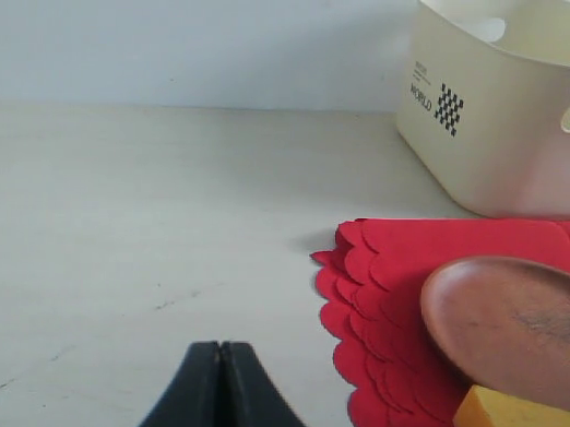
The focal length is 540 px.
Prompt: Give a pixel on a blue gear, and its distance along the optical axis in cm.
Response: I don't see a blue gear.

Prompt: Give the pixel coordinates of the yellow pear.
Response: I can't see the yellow pear here.

